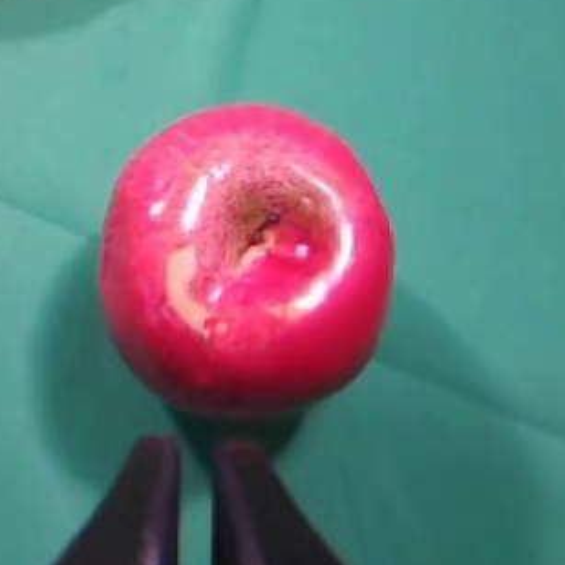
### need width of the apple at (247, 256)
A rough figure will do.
0.07 m.

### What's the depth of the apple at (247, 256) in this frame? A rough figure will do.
0.21 m.

